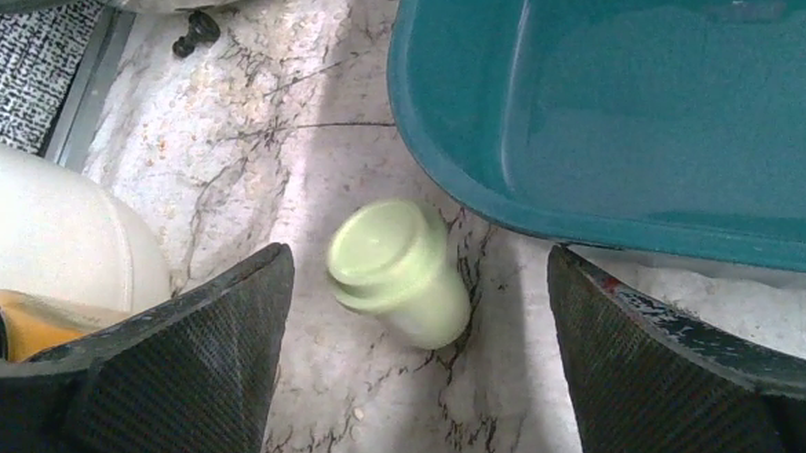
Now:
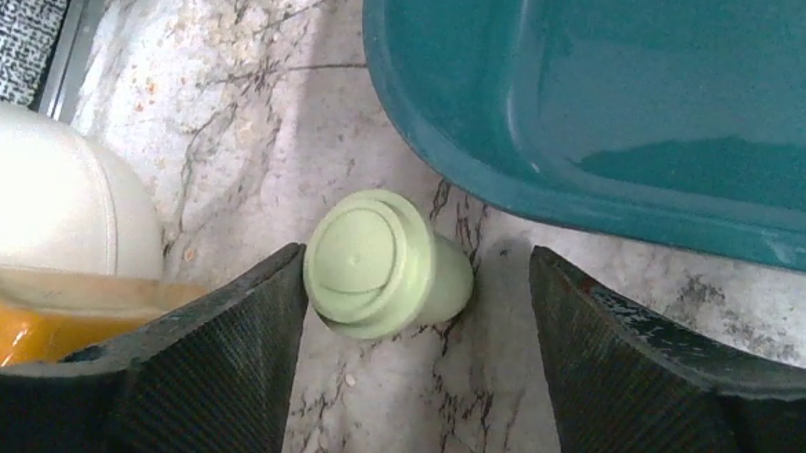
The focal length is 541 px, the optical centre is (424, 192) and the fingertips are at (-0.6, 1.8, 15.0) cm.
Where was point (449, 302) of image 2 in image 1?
[453, 317]
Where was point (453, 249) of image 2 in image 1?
[456, 274]
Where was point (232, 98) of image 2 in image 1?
[242, 153]
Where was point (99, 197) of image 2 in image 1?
[116, 241]
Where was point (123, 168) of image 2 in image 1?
[133, 216]
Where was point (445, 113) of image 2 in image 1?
[452, 147]
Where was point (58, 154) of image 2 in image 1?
[68, 196]
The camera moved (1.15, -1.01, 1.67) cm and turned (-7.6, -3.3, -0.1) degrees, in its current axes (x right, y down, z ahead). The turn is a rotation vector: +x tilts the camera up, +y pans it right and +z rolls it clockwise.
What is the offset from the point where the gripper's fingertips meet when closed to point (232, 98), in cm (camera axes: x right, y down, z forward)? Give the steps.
In image 1: (242, 153)
Lens distortion: small
Corrected for the turn = (242, 153) rotated by (7.6, 3.3, 0.1) degrees = (273, 81)
Parallax in x = 273 - 232 = 41 px
Pixels from centre = 273 - 424 = -151 px
Depth = (focal length · move right - pixels from centre · move ahead) / parallax = (541 · 1.15 - (-151) · 1.67) / 41 = (622.15 - (-252.17)) / 41 = 874.32 / 41 = 21.3 cm
Right of the camera = (x - centre x) · depth / focal length = (232 - 424) · 21.3 / 541 = -7.6 cm
Down from the camera = (y - centre y) · depth / focal length = (98 - 192) · 21.3 / 541 = -3.7 cm
Offset = (right, down, depth) - fingertips = (-7.6, -3.7, 21.3) - (-0.6, 1.8, 15.0) = (-7.0, -5.5, 6.3) cm
Between the fingers? no
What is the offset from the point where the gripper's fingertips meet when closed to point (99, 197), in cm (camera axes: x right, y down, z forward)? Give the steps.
In image 1: (116, 241)
Lens distortion: small
Corrected for the turn = (116, 241) rotated by (7.6, 3.3, 0.1) degrees = (157, 168)
Parallax in x = 157 - 99 = 58 px
Pixels from centre = 157 - 424 = -267 px
Depth = (focal length · move right - pixels from centre · move ahead) / parallax = (541 · 1.15 - (-267) · 1.67) / 58 = (622.15 - (-445.89)) / 58 = 1068.04 / 58 = 18.4 cm
Right of the camera = (x - centre x) · depth / focal length = (99 - 424) · 18.4 / 541 = -11.1 cm
Down from the camera = (y - centre y) · depth / focal length = (197 - 192) · 18.4 / 541 = 0.2 cm
Offset = (right, down, depth) - fingertips = (-11.1, 0.2, 18.4) - (-0.6, 1.8, 15.0) = (-10.5, -1.6, 3.4) cm
Between the fingers? no
